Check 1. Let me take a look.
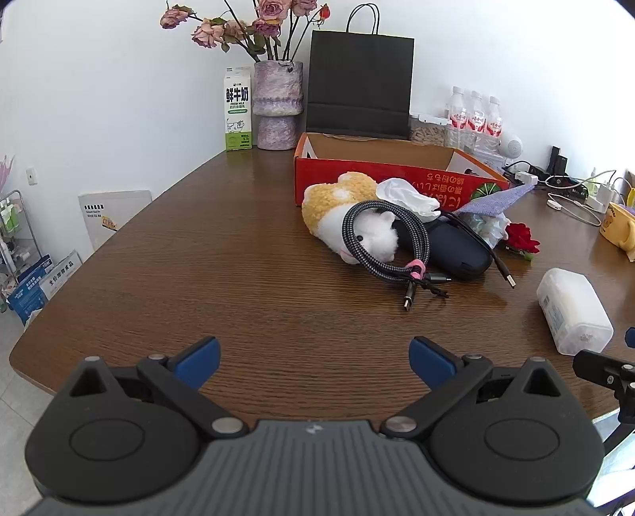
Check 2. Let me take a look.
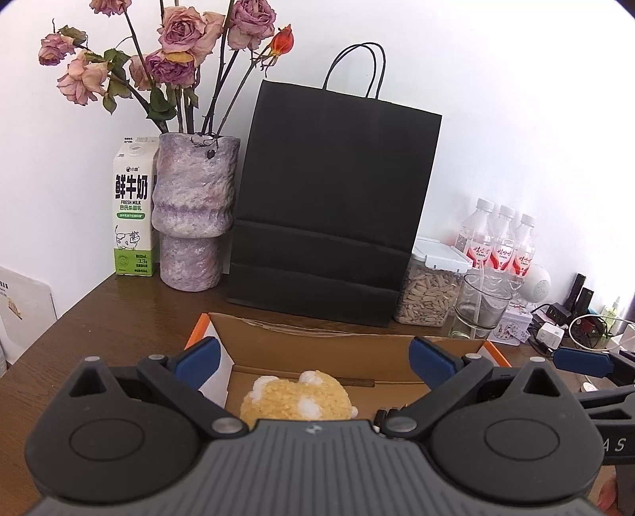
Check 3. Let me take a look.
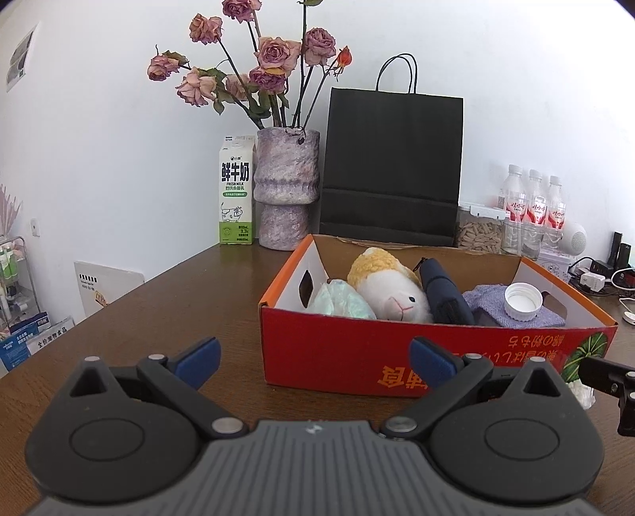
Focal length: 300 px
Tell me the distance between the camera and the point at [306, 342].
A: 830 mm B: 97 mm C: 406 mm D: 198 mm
D
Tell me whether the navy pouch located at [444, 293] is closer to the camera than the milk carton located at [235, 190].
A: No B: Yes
B
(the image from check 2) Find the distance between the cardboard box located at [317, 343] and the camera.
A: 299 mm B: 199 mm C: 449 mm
A
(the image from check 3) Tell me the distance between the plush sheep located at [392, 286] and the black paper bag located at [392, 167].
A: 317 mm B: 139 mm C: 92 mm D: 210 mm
A
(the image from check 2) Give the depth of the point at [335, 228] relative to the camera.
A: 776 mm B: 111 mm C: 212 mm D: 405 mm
D
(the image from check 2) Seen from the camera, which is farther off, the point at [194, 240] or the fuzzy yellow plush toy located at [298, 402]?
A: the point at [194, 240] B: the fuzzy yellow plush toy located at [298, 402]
A
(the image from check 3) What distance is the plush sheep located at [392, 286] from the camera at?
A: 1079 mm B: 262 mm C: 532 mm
B
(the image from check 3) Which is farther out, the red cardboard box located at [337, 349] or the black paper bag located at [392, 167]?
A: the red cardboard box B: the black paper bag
B
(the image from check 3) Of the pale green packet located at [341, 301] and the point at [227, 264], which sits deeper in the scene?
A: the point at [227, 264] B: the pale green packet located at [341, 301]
A
